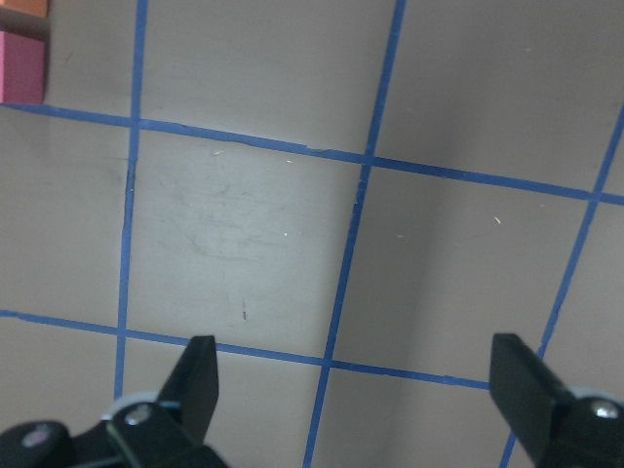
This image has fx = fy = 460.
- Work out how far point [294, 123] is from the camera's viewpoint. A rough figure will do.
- From the look of it, point [294, 123] is 46 cm from the camera.
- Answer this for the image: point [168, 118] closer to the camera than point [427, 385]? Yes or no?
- Yes.
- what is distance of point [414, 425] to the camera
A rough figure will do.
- Point [414, 425] lies at roughly 55 cm from the camera.
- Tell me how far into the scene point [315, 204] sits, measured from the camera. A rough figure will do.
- The z-distance from the camera to point [315, 204] is 48 cm.
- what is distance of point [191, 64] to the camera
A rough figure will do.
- Point [191, 64] is at a depth of 45 cm.
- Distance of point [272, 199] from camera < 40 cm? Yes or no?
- No.
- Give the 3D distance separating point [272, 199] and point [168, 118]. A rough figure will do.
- Point [272, 199] and point [168, 118] are 13 cm apart.
